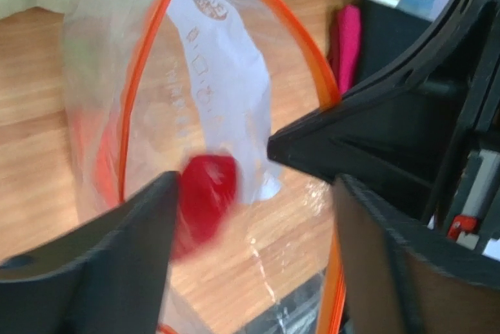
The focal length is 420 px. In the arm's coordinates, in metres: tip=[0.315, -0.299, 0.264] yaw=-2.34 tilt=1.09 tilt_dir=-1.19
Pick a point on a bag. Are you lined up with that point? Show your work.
Bag: at (189, 45)
Where the gripper would land, going straight down: (71, 167)
Gap right in the image ≈ 0.009 m
Gap up in the image ≈ 0.066 m
Image right, in the arm's axes = (cos(yaw), sin(yaw)) = (cos(-2.34), sin(-2.34)) = (-0.696, -0.718)
Image up, in the arm's axes = (-sin(yaw), cos(yaw)) = (0.718, -0.696)
Move = gap right × image right + gap up × image up = 0.009 × (-0.696, -0.718) + 0.066 × (0.718, -0.696) = (0.041, -0.052) m
New position = tip + move = (0.315, -0.299) + (0.041, -0.052) = (0.356, -0.351) m
Length of the move = √(0.041² + (-0.052)²) = 0.066 m
Lined up (within 0.02 m)? 0.066 ≥ 0.02, so no
